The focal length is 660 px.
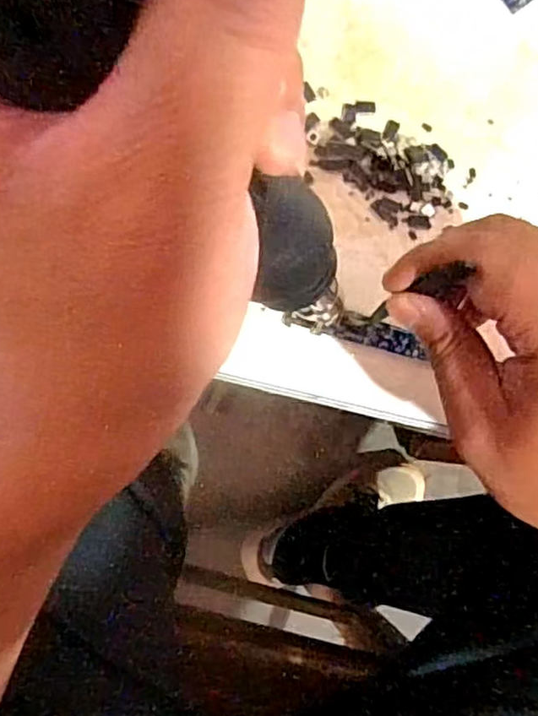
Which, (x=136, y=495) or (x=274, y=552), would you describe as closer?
(x=136, y=495)

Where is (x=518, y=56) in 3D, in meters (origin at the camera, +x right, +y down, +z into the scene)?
(0.133, -0.161, 0.356)

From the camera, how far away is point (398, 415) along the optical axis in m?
0.313

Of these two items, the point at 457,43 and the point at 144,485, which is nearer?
the point at 457,43

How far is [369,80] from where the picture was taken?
341 mm

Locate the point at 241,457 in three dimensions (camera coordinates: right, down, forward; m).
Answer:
(-0.043, 0.150, 0.998)

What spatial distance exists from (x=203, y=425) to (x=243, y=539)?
177 millimetres

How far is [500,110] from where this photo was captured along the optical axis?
349mm

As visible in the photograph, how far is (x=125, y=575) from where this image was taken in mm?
514

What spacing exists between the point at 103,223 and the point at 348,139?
254 millimetres

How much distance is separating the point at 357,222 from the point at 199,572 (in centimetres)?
67.4

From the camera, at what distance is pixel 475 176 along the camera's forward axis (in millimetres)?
343

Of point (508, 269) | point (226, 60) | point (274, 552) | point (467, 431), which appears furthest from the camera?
point (274, 552)

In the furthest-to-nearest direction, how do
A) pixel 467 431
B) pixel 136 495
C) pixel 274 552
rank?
pixel 274 552
pixel 136 495
pixel 467 431

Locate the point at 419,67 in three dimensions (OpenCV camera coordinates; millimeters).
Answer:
(78, -151, 346)

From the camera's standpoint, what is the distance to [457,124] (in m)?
0.343

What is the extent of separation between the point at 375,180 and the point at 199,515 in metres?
0.723

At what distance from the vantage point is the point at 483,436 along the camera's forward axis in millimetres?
235

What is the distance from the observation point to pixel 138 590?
1.699 feet

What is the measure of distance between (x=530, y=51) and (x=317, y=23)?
11.8 centimetres

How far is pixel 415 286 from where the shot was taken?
0.829ft

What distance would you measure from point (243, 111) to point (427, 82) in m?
0.284

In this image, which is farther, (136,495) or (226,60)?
(136,495)
